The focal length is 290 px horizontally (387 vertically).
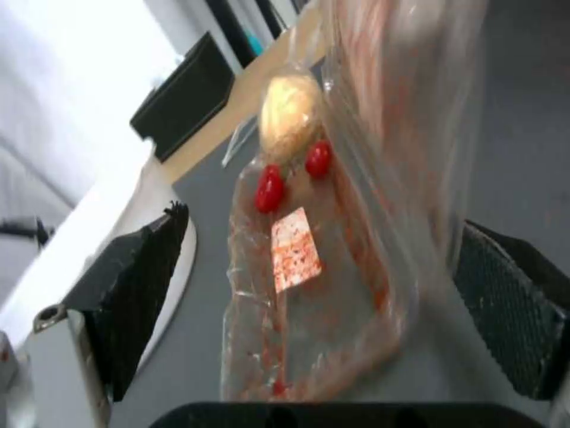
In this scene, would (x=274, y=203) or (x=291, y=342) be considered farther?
(x=274, y=203)

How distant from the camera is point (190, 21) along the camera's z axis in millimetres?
783

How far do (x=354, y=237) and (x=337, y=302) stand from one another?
0.036 metres

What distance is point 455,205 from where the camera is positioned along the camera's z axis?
0.520 ft

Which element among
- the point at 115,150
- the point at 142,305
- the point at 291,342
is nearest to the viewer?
the point at 142,305

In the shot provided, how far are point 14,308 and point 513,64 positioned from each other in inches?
19.54

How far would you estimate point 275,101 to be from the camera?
288mm

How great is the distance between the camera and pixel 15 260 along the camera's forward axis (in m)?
0.954

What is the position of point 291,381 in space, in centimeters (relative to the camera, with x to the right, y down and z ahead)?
(0.3, 7.2, 16.2)

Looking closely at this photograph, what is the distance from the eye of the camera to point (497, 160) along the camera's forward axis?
0.522 feet

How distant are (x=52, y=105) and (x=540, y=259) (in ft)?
3.095

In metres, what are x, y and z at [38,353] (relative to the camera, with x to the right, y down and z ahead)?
(-0.053, 0.023, 0.061)

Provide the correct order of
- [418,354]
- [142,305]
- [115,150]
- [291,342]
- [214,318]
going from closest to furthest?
[142,305]
[418,354]
[291,342]
[214,318]
[115,150]

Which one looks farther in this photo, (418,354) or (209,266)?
(209,266)

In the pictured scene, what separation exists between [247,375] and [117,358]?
0.126 metres

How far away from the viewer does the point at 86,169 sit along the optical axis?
2.656 feet

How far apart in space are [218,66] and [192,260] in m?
0.412

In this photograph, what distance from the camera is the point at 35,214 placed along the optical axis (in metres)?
0.846

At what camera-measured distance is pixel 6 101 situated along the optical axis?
0.718 m

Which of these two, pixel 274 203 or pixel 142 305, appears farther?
pixel 274 203

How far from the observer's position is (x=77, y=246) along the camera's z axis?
1.233 ft

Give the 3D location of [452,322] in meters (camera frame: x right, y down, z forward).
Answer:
(0.077, 0.038, 0.132)
